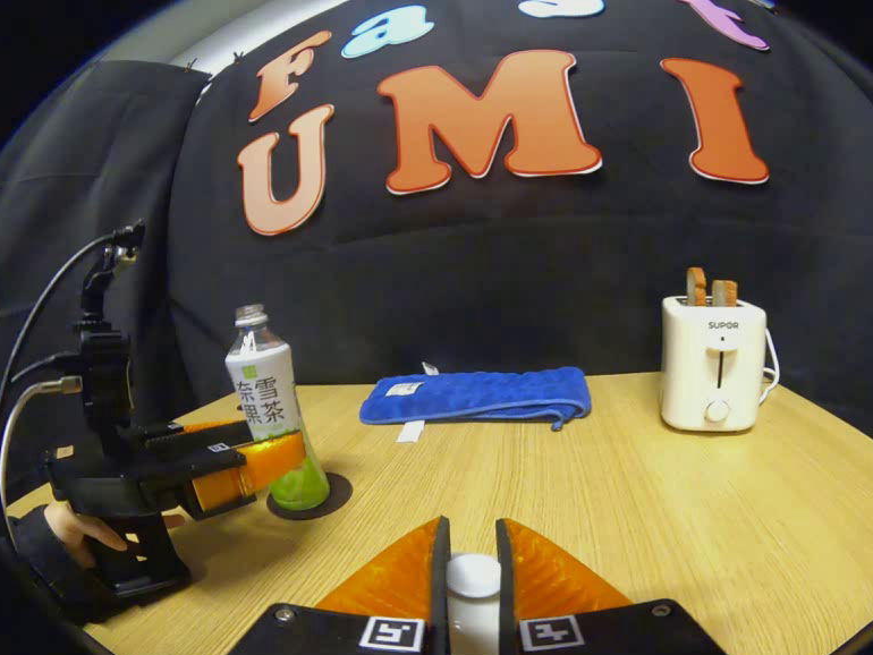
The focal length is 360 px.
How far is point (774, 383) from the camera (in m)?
0.450
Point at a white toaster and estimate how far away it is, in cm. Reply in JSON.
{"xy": [715, 363], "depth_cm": 34.0}
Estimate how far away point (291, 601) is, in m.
0.176
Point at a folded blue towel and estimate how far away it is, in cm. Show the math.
Position in the image: (477, 397)
Endpoints: (360, 408), (591, 396)
Size in pixels = sqrt((591 - 360)^2 + (408 - 396)^2) = 231 px
Actual size ≈ 36.2 cm
Distance from the camera = focal length * actual size / size in pixels = 360 * 36.2 / 231 = 56.4 cm
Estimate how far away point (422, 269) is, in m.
0.643
